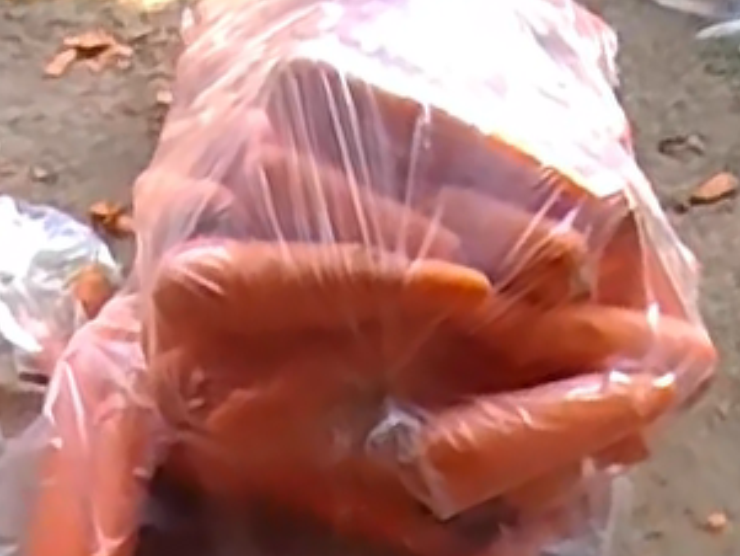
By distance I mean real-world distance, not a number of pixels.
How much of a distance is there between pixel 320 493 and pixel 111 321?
0.653ft

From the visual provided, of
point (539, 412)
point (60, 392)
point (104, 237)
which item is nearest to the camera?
point (539, 412)

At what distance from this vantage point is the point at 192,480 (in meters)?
0.844

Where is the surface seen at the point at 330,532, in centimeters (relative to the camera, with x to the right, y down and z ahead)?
(-2.4, 15.5, 84.8)

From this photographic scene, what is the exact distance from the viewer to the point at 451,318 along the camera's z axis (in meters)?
0.684

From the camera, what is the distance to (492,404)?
68.4 cm

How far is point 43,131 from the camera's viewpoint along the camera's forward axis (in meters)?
1.186

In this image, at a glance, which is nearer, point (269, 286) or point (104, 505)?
point (269, 286)

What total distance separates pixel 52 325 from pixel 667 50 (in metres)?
0.612

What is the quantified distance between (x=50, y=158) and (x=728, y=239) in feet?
1.799

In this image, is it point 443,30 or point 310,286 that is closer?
point 310,286

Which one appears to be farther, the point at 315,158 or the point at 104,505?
the point at 104,505

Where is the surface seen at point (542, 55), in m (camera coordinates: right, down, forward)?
(0.103, -0.134, 0.849)

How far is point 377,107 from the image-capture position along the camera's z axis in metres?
0.738

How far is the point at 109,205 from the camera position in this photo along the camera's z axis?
110.2 centimetres

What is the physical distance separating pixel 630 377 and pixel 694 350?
0.158 ft

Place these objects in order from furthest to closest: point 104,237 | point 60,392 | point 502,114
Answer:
point 104,237 → point 60,392 → point 502,114

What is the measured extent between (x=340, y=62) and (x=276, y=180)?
76mm

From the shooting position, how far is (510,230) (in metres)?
0.702

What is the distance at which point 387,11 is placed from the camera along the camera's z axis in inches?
32.20

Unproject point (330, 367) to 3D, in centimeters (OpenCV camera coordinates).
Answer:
(-2.0, 4.6, 71.2)

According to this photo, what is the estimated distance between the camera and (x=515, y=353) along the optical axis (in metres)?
0.707

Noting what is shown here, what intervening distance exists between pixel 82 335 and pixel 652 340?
1.230 ft
